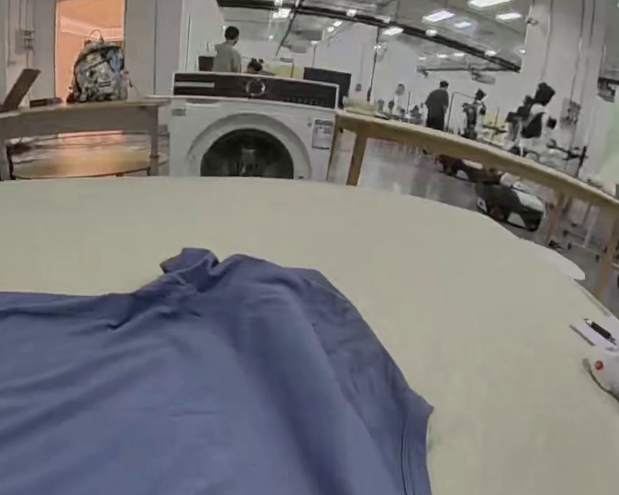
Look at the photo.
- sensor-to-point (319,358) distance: 31.8 centimetres
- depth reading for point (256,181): 97.4 centimetres
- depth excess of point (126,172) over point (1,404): 137.8 centimetres
